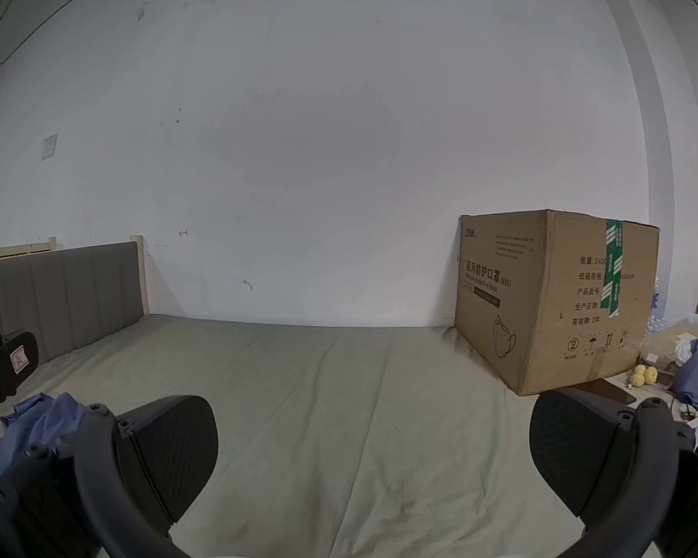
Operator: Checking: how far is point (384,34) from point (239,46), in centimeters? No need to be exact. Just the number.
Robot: 71
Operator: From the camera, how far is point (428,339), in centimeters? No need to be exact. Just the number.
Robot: 105
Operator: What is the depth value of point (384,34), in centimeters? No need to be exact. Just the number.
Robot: 98
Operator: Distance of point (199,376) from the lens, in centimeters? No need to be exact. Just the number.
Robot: 72
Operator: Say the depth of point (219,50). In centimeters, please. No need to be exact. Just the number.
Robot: 100
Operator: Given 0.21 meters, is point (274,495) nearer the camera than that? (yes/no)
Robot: no
